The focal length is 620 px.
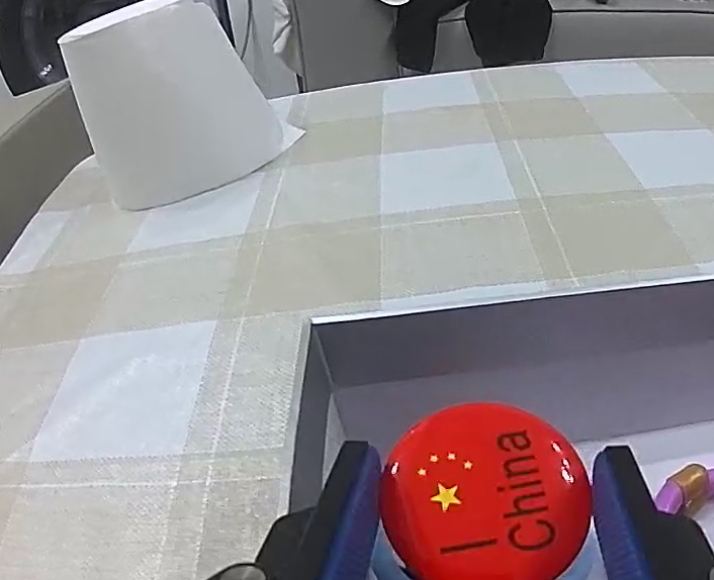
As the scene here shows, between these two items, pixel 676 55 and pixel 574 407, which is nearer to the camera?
pixel 574 407

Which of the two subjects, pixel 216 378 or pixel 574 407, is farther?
pixel 216 378

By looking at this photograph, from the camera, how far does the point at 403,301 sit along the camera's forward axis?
0.264 metres

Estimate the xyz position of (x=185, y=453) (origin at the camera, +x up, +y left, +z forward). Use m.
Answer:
(-0.058, 0.064, 0.217)

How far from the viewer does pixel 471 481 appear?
0.375 ft

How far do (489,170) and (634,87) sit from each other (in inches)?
7.00

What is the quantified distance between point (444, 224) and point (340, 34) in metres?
0.857

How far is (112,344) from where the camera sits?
0.276 metres

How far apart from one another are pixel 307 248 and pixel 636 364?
0.608 feet

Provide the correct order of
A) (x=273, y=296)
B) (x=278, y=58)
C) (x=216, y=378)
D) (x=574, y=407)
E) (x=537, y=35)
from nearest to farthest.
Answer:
(x=574, y=407) → (x=216, y=378) → (x=273, y=296) → (x=537, y=35) → (x=278, y=58)

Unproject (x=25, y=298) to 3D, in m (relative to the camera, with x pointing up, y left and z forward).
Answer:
(-0.003, 0.194, 0.325)

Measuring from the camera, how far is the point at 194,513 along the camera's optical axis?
19.4 cm

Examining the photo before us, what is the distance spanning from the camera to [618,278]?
25.1cm

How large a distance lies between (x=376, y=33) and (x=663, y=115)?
2.494ft

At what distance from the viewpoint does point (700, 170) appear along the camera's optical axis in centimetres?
31.5

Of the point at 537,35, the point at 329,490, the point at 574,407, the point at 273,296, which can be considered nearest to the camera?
the point at 329,490

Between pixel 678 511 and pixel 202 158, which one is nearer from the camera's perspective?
pixel 678 511

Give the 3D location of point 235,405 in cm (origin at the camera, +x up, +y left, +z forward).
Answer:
(-4.3, 4.7, 23.1)

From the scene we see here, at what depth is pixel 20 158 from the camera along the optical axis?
0.465 meters

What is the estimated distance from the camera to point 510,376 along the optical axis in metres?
0.166

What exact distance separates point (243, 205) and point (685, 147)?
27.1cm

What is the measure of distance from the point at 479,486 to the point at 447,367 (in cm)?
5.4

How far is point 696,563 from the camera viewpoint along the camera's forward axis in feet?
0.234
